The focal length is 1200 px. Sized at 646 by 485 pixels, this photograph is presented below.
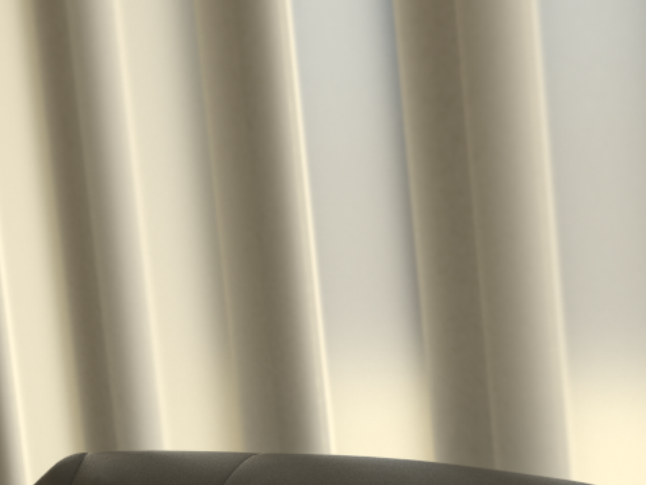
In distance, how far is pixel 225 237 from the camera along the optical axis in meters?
2.72

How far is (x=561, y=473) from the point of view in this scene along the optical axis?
2272 millimetres

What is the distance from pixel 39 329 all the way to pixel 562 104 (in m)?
1.60

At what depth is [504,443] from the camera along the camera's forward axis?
2.34 metres

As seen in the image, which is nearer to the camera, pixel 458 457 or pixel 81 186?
pixel 458 457

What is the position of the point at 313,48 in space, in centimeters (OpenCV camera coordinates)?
(-2, -40, 252)

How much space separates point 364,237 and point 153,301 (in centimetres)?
65

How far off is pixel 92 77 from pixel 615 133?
135 centimetres

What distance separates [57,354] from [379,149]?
3.85 ft

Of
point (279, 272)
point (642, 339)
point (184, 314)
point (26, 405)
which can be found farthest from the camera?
point (26, 405)

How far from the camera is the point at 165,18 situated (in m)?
2.76

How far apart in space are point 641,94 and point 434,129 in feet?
1.35

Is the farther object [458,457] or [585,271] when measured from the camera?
[458,457]

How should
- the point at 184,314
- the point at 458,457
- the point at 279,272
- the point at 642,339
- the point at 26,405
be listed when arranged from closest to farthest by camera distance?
the point at 642,339
the point at 458,457
the point at 279,272
the point at 184,314
the point at 26,405

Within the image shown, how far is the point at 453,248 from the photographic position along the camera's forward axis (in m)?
2.37

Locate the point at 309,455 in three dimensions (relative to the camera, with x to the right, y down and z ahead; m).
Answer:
(-0.03, 0.42, 2.36)

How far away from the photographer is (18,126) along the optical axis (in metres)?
3.13

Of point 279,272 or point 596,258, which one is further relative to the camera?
point 279,272

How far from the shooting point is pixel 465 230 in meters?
2.35

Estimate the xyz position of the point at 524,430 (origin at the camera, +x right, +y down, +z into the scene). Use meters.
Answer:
(0.38, 0.36, 2.31)

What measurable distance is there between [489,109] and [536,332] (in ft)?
1.39

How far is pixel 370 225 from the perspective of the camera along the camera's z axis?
8.13 ft

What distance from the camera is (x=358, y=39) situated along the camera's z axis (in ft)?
8.03
